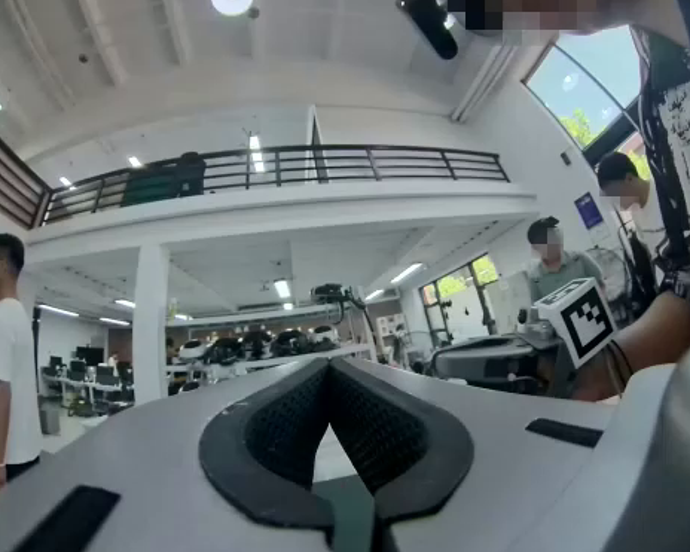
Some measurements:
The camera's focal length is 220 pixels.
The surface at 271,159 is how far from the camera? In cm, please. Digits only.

279

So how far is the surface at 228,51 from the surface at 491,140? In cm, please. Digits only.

589

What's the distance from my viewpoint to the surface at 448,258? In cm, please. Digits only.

614

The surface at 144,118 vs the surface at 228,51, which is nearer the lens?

surface at 144,118

